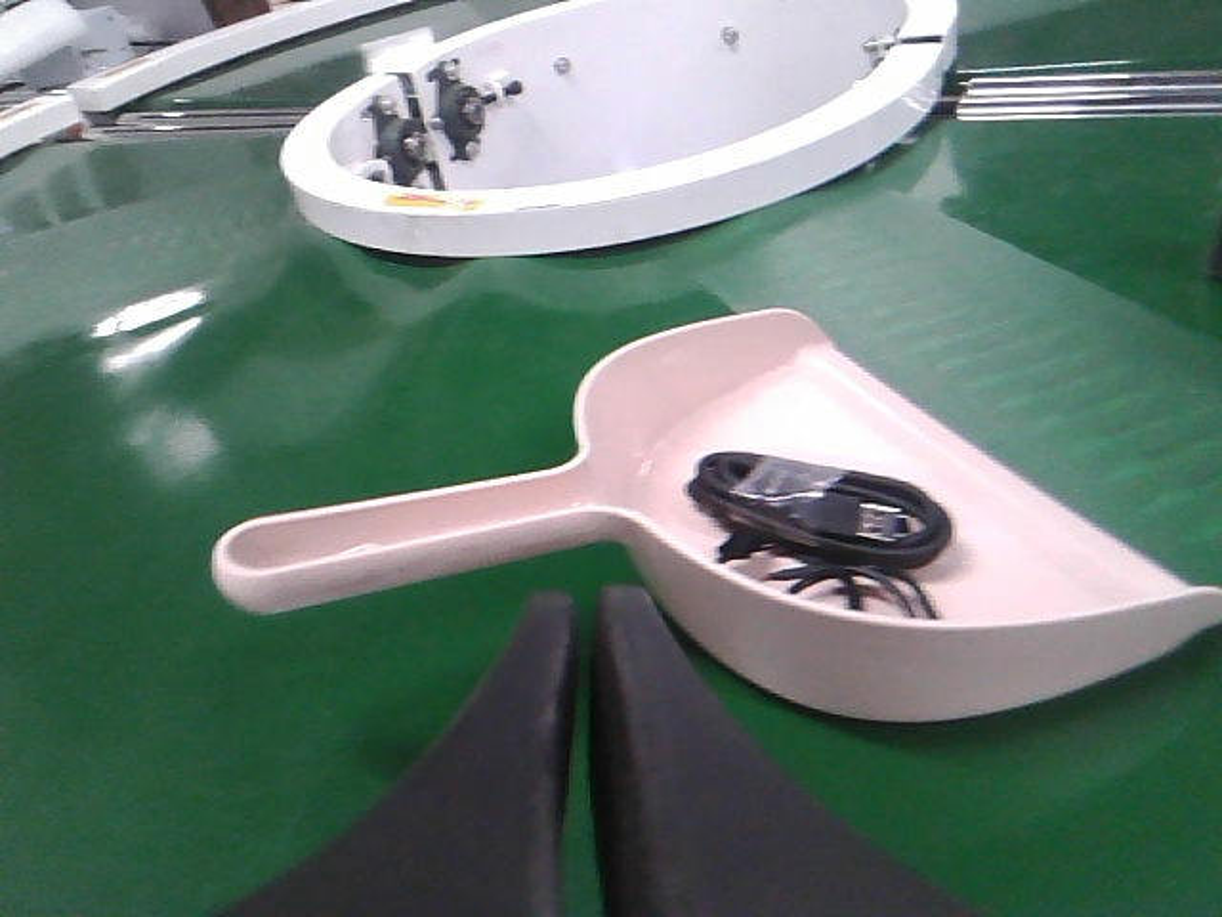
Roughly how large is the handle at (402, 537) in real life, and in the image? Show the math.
Physical size ~ 12.1 cm
Edges: (215, 575), (593, 499)
Size in pixels = sqrt((593 - 215)**2 + (575 - 499)**2) = 386 px
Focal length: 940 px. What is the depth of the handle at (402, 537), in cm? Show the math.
Depth = focal length * physical size / size in pixels = 940 * 12.1 / 386 = 29.5 cm
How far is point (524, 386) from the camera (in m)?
0.504
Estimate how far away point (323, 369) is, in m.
0.563
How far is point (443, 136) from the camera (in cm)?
103.4
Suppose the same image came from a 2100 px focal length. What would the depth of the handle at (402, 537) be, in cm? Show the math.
Depth = focal length * physical size / size in pixels = 2100 * 12.1 / 386 = 65.8 cm
